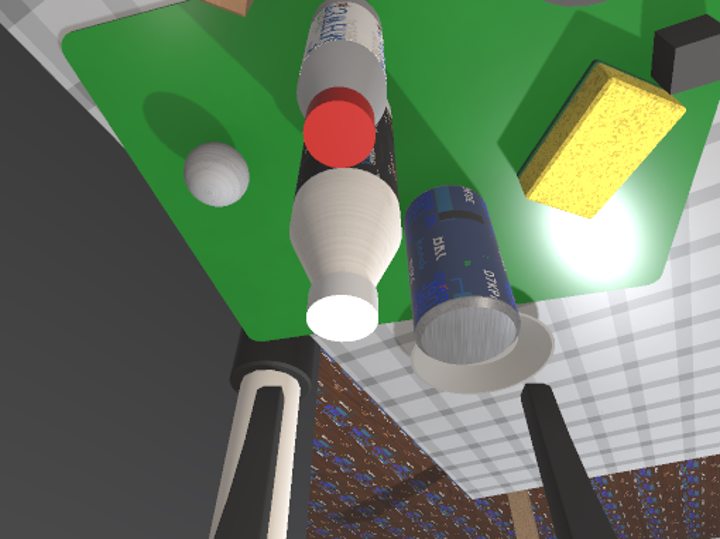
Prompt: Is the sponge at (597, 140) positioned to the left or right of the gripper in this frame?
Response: Right

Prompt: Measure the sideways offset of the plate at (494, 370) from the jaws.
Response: 5.2in to the right

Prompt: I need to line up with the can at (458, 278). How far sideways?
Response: 1.8in to the right

